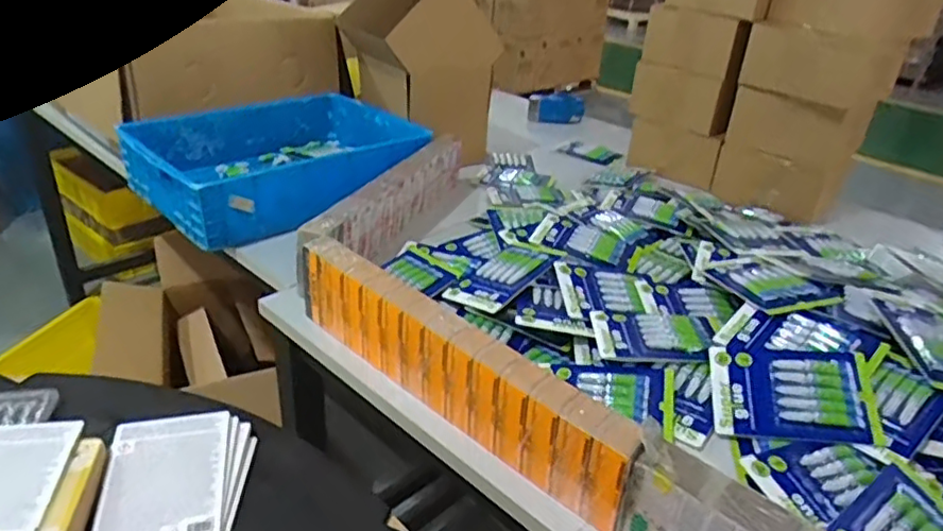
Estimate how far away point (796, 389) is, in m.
0.740
